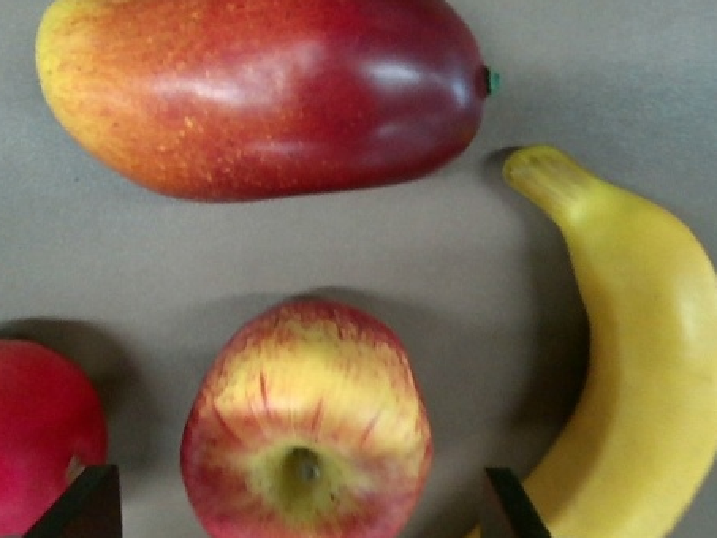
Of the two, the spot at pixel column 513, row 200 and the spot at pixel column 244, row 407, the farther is the spot at pixel column 513, row 200.
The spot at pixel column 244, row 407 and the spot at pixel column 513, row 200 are 4.4 inches apart.
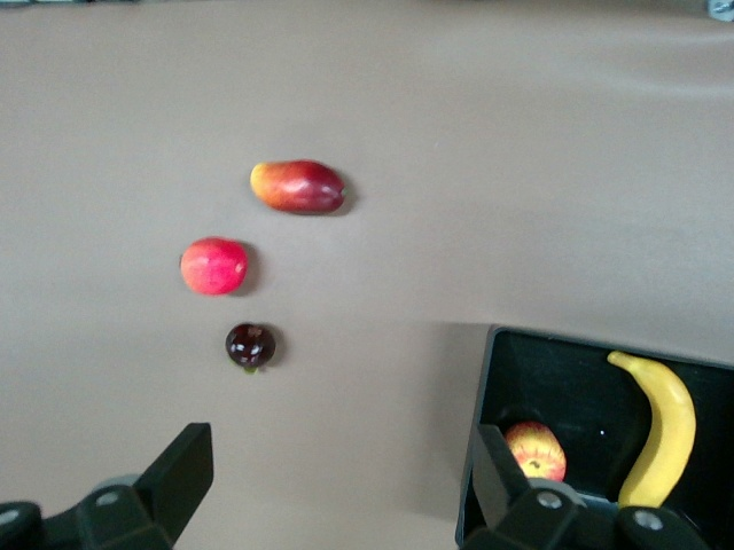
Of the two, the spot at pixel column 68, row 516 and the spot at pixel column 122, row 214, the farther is the spot at pixel column 122, row 214.
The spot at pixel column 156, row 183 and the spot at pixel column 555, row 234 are 21.0 inches apart.
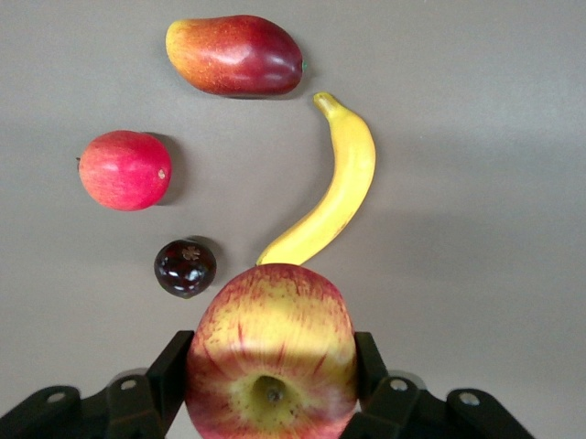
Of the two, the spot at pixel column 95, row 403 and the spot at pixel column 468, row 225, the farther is the spot at pixel column 468, row 225.
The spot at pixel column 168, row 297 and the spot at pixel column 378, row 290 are 9.6 inches apart.
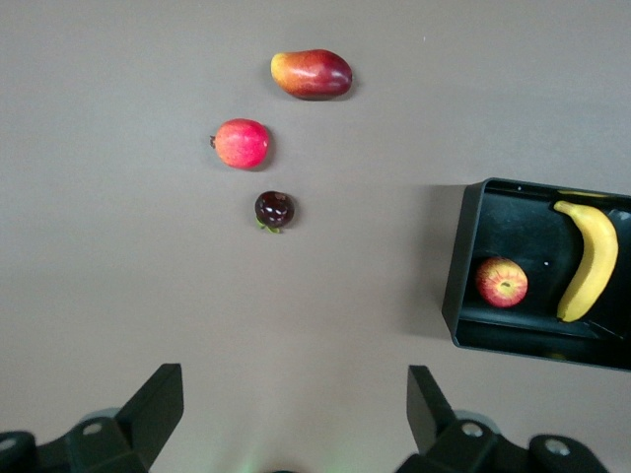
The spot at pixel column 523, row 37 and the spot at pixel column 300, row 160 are 15.0 inches apart.
